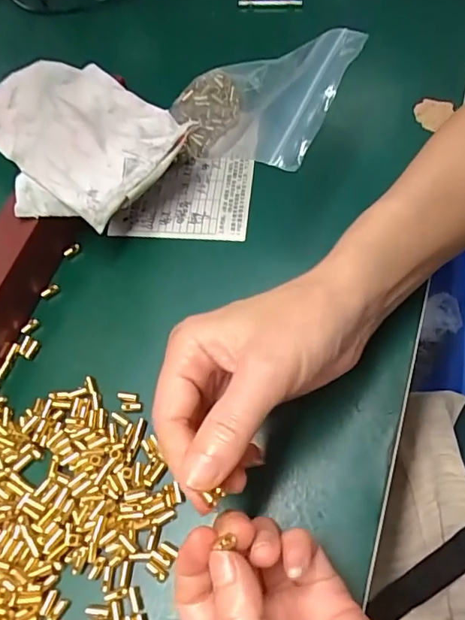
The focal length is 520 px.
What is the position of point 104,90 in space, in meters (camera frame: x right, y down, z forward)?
(-0.081, -0.139, 0.333)

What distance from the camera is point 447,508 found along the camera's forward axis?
39.4 centimetres

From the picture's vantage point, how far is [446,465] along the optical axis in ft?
1.35

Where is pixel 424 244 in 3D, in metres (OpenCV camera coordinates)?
(0.094, -0.032, 0.249)

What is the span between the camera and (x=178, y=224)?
0.33m

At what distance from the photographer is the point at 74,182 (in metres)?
0.31

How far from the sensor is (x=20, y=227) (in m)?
0.30

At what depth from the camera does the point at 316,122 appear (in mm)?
276

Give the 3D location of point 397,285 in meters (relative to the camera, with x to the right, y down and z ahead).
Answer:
(0.078, -0.012, 0.242)

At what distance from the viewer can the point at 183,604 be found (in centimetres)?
21.0

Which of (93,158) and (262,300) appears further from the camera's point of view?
(93,158)

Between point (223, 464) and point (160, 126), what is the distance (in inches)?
8.38

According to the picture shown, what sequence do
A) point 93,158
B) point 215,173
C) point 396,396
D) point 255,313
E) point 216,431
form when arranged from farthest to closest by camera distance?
1. point 215,173
2. point 93,158
3. point 396,396
4. point 255,313
5. point 216,431

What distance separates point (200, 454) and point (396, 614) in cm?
31.0

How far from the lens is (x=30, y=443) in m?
0.28

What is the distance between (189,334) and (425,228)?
126 millimetres

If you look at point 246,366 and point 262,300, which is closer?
point 246,366

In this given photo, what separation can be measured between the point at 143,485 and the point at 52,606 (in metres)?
0.07

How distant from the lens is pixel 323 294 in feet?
0.72

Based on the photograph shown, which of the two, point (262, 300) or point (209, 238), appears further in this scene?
point (209, 238)

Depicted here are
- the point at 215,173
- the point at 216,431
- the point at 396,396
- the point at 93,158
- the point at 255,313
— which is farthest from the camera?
the point at 215,173

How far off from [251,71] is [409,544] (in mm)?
372

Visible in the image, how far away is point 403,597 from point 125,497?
266mm
